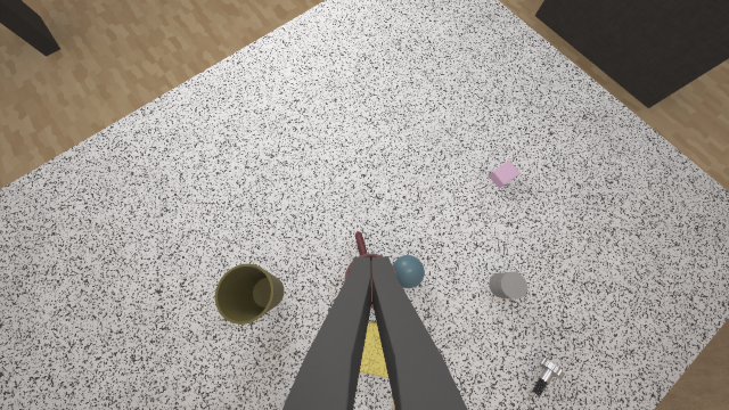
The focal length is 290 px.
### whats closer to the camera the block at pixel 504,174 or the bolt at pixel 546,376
the bolt

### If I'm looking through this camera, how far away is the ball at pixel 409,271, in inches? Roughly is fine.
15 in

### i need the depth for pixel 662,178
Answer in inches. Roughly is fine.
19 in

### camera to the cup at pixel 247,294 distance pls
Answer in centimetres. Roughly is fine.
41 cm

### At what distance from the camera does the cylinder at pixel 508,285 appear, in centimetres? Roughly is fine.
39 cm

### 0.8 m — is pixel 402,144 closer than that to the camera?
yes

